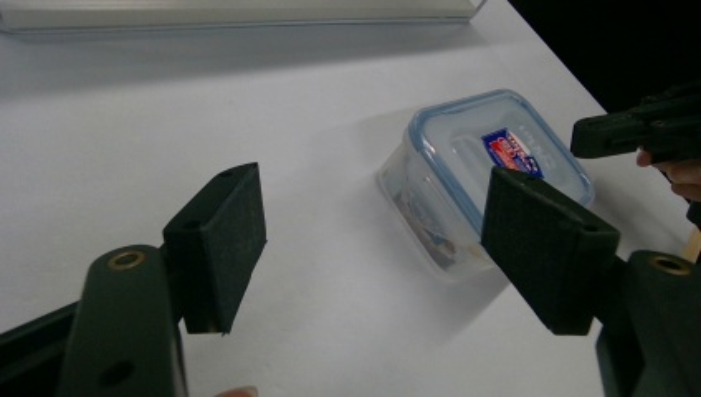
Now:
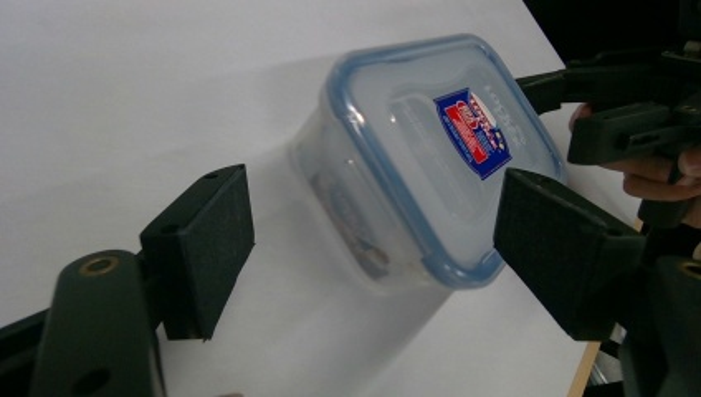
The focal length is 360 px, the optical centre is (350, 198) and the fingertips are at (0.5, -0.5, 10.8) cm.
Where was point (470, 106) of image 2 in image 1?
[508, 141]
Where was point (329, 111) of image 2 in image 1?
[411, 146]
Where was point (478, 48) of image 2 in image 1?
[512, 99]
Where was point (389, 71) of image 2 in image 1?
[449, 120]
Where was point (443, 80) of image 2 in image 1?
[488, 123]
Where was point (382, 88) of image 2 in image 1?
[445, 131]
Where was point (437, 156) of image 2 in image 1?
[486, 174]
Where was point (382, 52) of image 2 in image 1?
[443, 106]
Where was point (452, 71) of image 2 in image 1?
[493, 117]
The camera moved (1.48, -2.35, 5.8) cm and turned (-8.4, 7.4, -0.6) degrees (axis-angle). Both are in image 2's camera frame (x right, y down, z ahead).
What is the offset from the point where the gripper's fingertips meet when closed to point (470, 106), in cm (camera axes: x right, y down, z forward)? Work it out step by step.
Match in image 1: (508, 141)
Lens distortion: small, but the point shifts too little to triangulate reliably
Estimated depth ~ 15.3 cm
Right of the camera = (x - centre x) * depth / focal length = (470 - 350) * 15.3 / 360 = 5.1 cm
Down from the camera = (y - centre y) * depth / focal length = (106 - 198) * 15.3 / 360 = -3.9 cm
Offset = (right, down, depth) - fingertips = (5.1, -3.9, 15.3) - (0.5, -0.5, 10.8) = (4.6, -3.4, 4.5) cm
Would the fingertips close on that exact spot? no
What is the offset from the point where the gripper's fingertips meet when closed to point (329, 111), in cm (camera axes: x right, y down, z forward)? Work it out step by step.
Match in image 1: (411, 146)
Lens distortion: small
Without the rotation = (411, 146) rotated by (8.4, -7.4, 0.6) degrees = (366, 92)
Shift in x = 366 - 329 = 37 px
Pixels from centre = 366 - 350 = 16 px
Depth = (focal length * move right - pixels from centre * move ahead) / shift = (360 * 1.48 - 16 * 5.8) / 37 = (532.8 - 92.8) / 37 = 440 / 37 = 11.9 cm
Right of the camera = (x - centre x) * depth / focal length = (329 - 350) * 11.9 / 360 = -0.7 cm
Down from the camera = (y - centre y) * depth / focal length = (111 - 198) * 11.9 / 360 = -2.9 cm
Offset = (right, down, depth) - fingertips = (-0.7, -2.9, 11.9) - (0.5, -0.5, 10.8) = (-1.2, -2.4, 1.1) cm
Would the fingertips close on that exact spot? no
